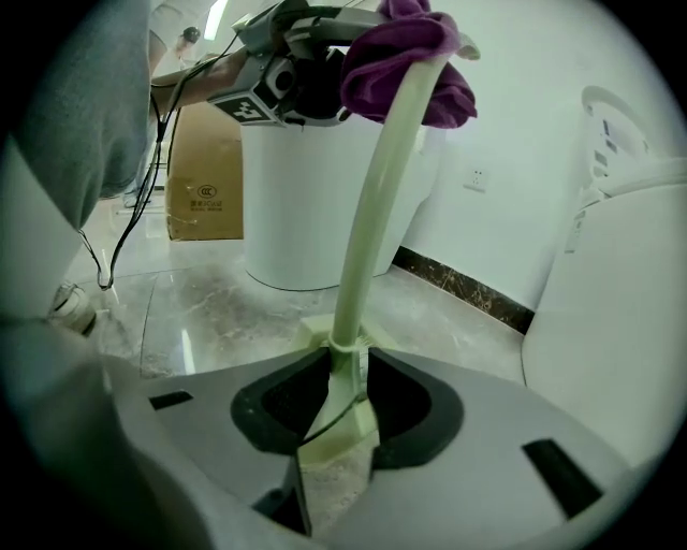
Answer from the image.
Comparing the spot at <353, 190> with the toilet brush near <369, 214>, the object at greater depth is the spot at <353, 190>.
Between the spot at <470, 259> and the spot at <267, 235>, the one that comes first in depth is the spot at <267, 235>.
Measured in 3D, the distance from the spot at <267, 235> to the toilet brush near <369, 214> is 29.5 centimetres.
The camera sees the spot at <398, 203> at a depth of 42.8 centimetres.
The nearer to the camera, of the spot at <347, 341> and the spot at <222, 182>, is the spot at <347, 341>.
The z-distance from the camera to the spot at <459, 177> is 49.3 centimetres.
